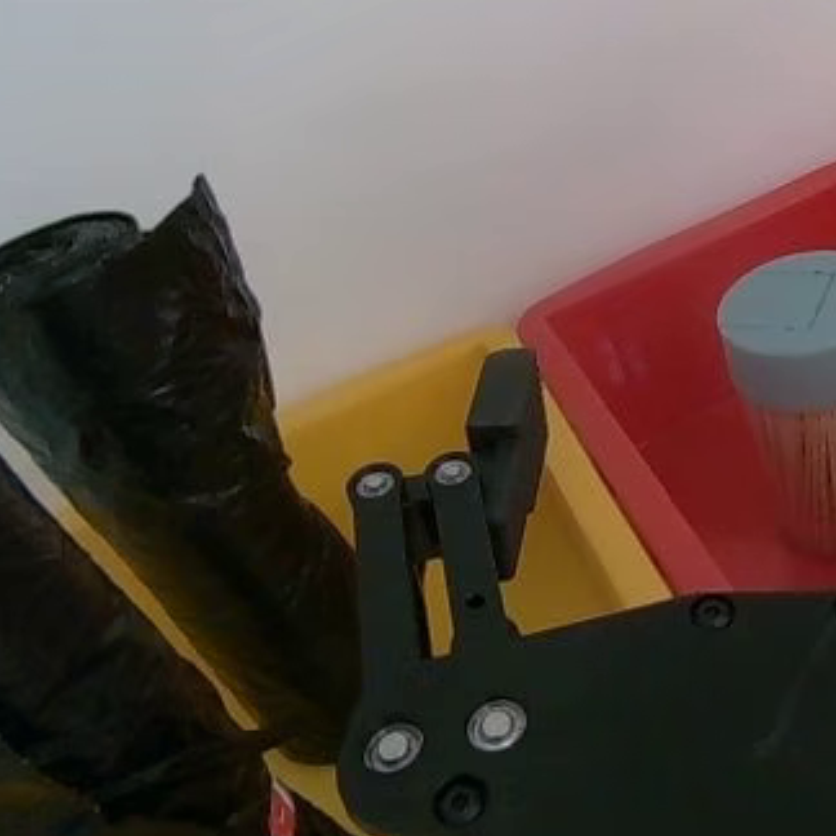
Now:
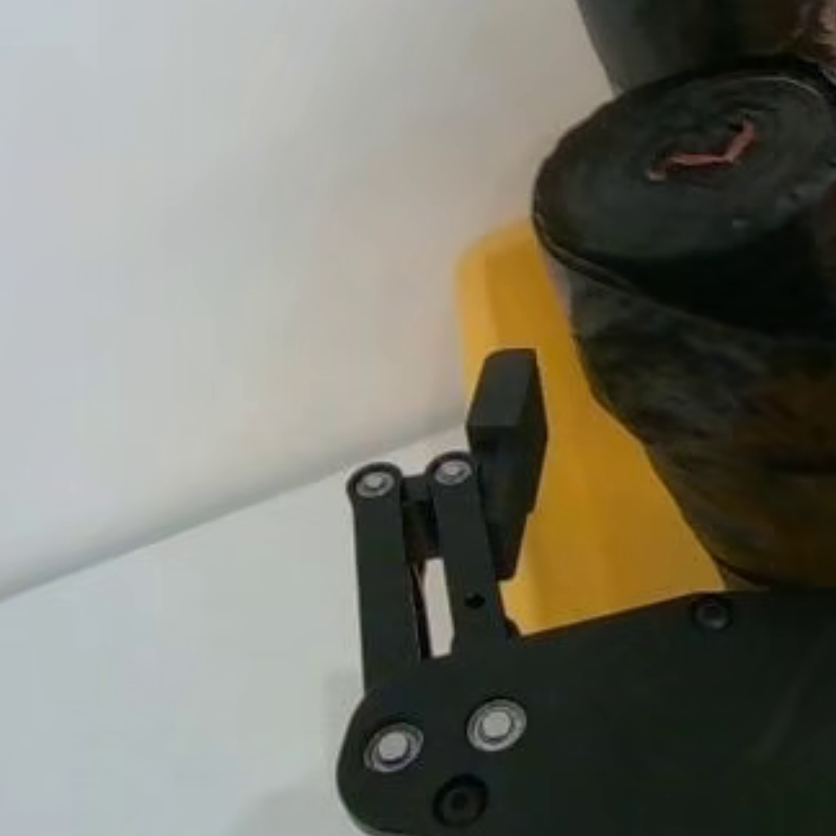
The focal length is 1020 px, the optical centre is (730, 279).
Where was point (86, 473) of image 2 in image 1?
out of view
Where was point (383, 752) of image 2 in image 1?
on the gripper
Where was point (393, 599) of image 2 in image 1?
on the gripper
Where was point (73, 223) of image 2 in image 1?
out of view
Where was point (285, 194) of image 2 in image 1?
out of view
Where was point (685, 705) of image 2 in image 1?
on the gripper
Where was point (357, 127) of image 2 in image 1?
out of view
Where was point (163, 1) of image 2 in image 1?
out of view
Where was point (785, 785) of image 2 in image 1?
on the gripper
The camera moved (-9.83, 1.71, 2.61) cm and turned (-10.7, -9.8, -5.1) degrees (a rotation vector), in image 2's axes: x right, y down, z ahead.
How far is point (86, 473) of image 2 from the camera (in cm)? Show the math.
Match in image 1: out of view, so can't triangulate
Estimated depth ≈ 31.1 cm
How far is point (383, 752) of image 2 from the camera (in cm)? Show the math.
Match in image 1: it moves with the camera, so can't triangulate
Estimated depth ≈ 10.3 cm
